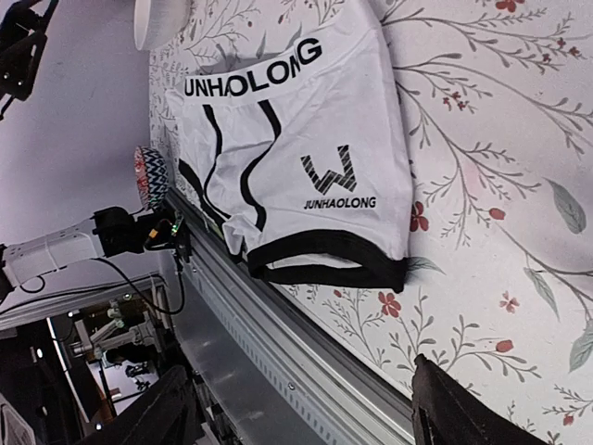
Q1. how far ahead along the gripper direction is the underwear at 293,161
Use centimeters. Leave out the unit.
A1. 14.8

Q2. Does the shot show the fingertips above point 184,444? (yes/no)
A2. Yes

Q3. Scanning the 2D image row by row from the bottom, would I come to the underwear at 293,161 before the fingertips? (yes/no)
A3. No

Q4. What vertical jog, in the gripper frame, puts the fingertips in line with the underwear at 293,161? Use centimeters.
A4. up 3.3

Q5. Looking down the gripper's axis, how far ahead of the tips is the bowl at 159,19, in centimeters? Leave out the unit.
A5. 32.4

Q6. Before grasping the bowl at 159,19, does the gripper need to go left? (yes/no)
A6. Yes

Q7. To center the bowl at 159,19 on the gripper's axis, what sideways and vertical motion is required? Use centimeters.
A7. left 17.0 and up 18.1

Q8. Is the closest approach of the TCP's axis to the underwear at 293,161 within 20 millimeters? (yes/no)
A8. No

